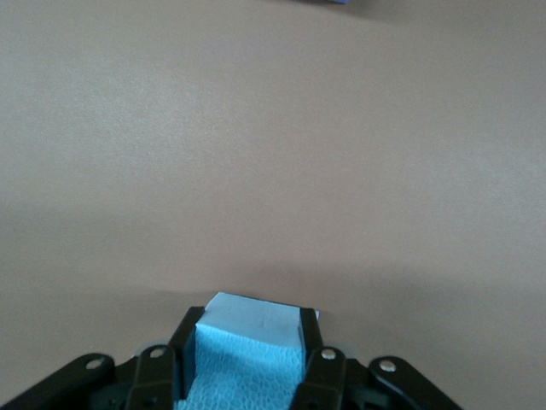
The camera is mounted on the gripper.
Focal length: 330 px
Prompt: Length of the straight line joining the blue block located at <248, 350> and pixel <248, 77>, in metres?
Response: 0.153m

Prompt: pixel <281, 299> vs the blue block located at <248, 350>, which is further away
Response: Pixel <281, 299>

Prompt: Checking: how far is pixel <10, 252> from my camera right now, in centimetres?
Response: 20.1cm

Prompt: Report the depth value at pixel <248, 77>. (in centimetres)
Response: 20.1cm

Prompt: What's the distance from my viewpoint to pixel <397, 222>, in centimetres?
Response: 20.1cm

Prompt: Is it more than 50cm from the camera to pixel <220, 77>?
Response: No

